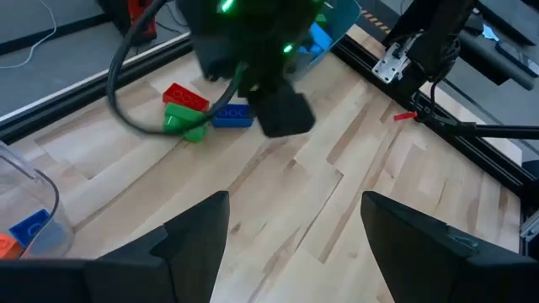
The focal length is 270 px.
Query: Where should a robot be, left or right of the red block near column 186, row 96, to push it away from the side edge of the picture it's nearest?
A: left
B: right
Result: A
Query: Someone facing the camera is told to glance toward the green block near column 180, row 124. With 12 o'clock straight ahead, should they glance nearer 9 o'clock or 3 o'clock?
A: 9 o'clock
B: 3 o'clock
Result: B
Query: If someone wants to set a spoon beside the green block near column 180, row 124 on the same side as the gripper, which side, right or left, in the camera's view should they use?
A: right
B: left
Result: A
